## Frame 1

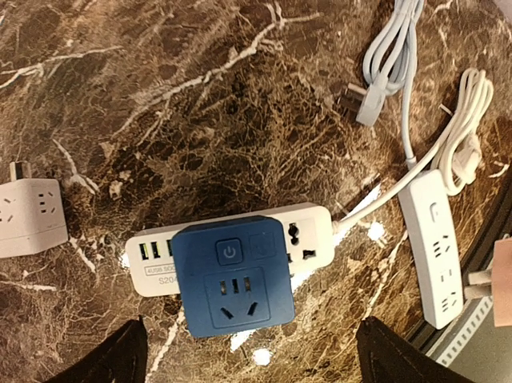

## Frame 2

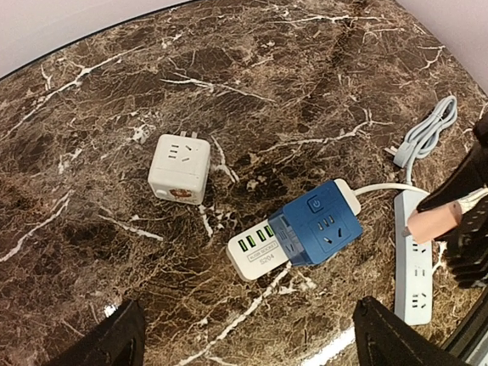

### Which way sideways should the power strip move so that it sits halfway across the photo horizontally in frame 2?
left

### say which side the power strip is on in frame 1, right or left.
right

